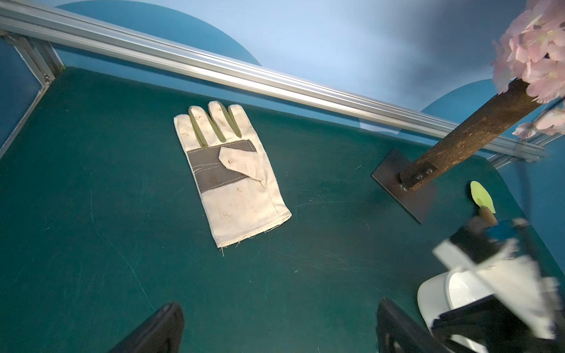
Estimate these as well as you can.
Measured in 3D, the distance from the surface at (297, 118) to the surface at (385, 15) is 21 cm.
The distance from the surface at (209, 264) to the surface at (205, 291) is 3 cm.
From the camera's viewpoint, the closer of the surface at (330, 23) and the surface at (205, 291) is the surface at (205, 291).
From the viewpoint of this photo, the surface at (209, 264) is 26 cm away.
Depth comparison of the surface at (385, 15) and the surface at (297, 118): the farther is the surface at (297, 118).
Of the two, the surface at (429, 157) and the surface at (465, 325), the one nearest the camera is the surface at (465, 325).
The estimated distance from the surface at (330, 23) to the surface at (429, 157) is 29 cm.
